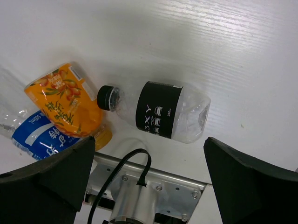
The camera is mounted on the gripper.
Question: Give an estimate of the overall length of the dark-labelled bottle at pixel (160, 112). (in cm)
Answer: 13.5 centimetres

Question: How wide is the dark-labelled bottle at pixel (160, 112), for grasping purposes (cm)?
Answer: 5.8 centimetres

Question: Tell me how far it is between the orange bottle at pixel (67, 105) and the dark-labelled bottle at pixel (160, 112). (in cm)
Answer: 11.4 centimetres

